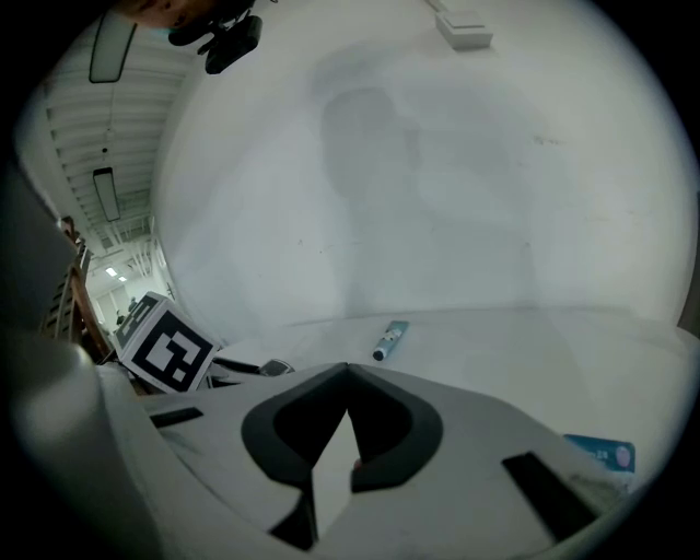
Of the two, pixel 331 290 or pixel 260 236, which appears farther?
pixel 260 236

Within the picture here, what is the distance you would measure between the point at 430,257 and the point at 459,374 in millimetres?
209

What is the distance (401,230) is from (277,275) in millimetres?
386

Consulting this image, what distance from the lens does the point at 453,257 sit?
0.280 m

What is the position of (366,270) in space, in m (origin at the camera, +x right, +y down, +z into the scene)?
(0.038, -0.020, 0.365)

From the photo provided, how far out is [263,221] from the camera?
0.445 meters

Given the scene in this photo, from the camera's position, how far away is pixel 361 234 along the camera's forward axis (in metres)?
0.344

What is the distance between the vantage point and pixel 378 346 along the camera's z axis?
0.257 metres

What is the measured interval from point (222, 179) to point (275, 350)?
0.617 meters

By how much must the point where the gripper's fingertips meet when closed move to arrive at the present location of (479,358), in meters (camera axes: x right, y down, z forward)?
(0.195, 0.061, 0.082)

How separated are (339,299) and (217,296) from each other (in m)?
0.793

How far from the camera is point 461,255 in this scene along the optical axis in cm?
27.3

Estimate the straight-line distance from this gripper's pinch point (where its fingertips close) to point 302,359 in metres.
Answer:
0.239

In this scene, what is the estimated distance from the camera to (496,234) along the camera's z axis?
232 millimetres

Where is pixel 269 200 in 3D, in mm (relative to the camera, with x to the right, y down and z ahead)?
(-224, -221, 408)

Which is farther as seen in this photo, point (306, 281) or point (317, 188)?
point (306, 281)

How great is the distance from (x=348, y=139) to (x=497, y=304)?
1.465 ft

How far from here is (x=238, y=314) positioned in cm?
69.4

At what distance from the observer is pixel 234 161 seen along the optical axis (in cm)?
40.6

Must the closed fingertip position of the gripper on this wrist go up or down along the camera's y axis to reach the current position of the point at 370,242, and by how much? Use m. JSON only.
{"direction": "up", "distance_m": 0.132}

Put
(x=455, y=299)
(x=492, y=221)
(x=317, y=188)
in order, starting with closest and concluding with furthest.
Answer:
(x=492, y=221), (x=455, y=299), (x=317, y=188)

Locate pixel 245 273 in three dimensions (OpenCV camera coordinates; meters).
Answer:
(-0.397, -0.022, 0.566)

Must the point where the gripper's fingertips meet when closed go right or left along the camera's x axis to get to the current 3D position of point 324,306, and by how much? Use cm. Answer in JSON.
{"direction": "left", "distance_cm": 6.4}

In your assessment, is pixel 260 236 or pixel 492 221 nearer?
pixel 492 221

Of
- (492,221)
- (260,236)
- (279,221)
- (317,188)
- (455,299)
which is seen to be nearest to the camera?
(492,221)

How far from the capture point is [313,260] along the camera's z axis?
1.368 feet

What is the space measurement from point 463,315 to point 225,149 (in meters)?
0.848
